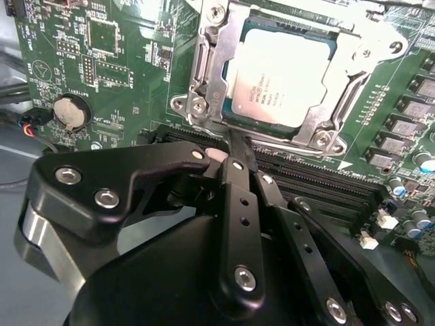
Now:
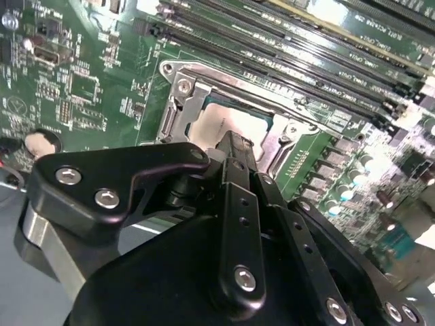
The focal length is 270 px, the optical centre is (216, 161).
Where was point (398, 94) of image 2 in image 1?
out of view
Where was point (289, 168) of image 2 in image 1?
[361, 113]
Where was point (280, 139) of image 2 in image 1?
[347, 71]
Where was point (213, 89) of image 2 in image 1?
[252, 11]
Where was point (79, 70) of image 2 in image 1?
[95, 16]
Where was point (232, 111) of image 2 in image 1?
[279, 37]
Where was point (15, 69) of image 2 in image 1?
[33, 26]
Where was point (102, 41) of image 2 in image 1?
out of view
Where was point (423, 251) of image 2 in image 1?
out of view
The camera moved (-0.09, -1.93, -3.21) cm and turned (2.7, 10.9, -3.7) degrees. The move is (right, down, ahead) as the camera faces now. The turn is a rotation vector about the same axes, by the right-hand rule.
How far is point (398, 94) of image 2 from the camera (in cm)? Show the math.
Same point in image 1: out of view, so can't triangulate
Depth by eye ≈ 14.9 cm
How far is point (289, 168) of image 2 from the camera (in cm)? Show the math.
Same point in image 1: (361, 113)
Lens distortion: small
With the camera's turn undone = (361, 113) rotated by (-2.7, -10.9, 3.7) degrees = (302, 136)
Disparity in y = 136 - 168 = -32 px
Pixels from centre = 136 - 161 = -25 px
Depth = (focal length * move down - pixels from centre * move ahead) / disparity = (270 * (-1.93) - (-25) * (-3.21)) / (-32) = (-521.1 - 80.25) / (-32) = -601.35 / (-32) = 18.8 cm
